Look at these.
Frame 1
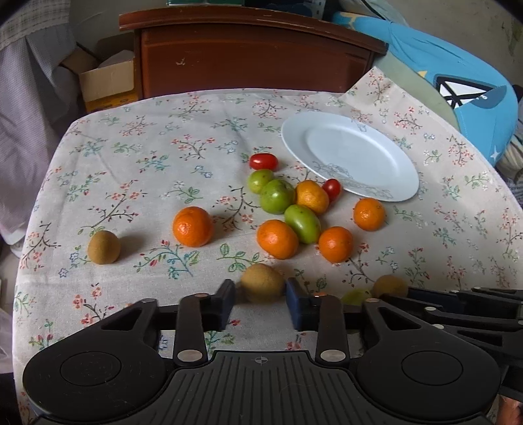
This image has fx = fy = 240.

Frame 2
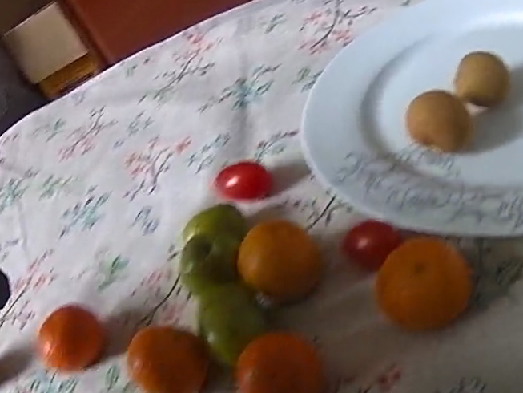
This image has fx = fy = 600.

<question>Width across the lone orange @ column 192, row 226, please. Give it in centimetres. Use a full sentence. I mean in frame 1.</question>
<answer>To grasp the lone orange @ column 192, row 226, the gripper must open about 3.2 cm.</answer>
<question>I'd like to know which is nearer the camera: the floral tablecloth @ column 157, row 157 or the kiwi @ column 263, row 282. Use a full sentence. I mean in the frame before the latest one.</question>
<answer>In the depth comparison of the floral tablecloth @ column 157, row 157 and the kiwi @ column 263, row 282, the closer one is the kiwi.</answer>
